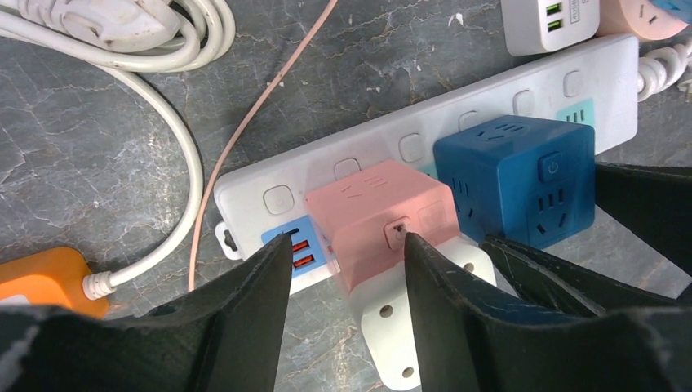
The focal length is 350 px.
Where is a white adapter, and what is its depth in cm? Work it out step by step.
Pixel: (548, 24)
Edge pixels: (504, 27), (597, 27)
Size in the image = 597 − 504 = 93 px
True size ≈ 5.9 cm
Depth = focal length × true size / size in the image = 350 × 5.9 / 93 = 22.2 cm
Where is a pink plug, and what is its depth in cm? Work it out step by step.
Pixel: (388, 202)
Edge pixels: (329, 242), (448, 187)
Size in the image = √((448 − 329)² + (242 − 187)²) = 131 px
True size ≈ 5.8 cm
Depth = focal length × true size / size in the image = 350 × 5.8 / 131 = 15.5 cm
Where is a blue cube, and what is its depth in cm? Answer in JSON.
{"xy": [515, 167], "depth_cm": 16.6}
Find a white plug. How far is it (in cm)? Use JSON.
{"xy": [126, 26], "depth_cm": 14.6}
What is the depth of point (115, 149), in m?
0.19
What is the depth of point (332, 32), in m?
0.21
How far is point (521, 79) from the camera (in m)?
0.22
